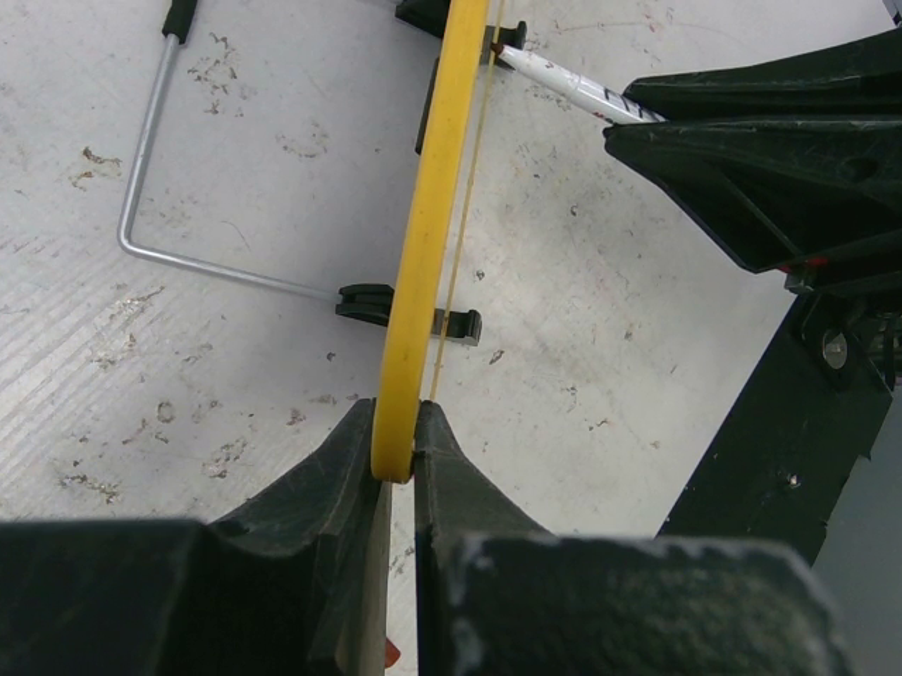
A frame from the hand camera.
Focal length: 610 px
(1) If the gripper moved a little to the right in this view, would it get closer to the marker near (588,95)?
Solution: Yes
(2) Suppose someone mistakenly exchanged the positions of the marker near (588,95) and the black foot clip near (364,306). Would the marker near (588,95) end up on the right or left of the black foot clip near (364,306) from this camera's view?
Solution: Left
